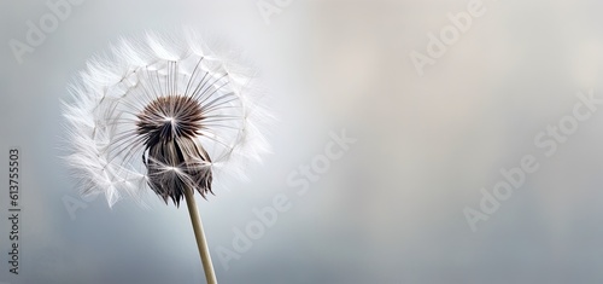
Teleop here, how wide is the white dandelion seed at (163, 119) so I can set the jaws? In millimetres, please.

43 millimeters.

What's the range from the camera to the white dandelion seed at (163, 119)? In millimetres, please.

229 millimeters.

